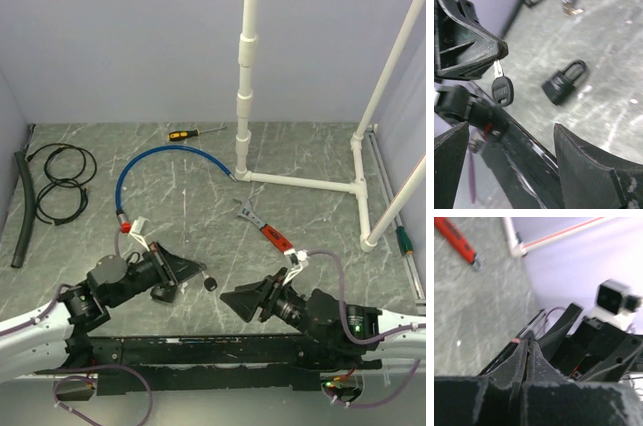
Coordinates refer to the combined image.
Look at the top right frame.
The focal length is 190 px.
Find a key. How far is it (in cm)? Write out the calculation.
Location: (501, 90)
Edge pixels: (502, 69), (502, 106)
Size in pixels = 106 - 69 = 37 px
Actual size ≈ 3.7 cm
Depth = focal length × actual size / size in pixels = 190 × 3.7 / 37 = 19.0 cm
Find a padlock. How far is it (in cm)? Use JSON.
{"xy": [563, 83], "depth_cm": 33.6}
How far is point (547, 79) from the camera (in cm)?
41.2
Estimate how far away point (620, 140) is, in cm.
24.9
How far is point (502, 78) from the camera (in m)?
0.173
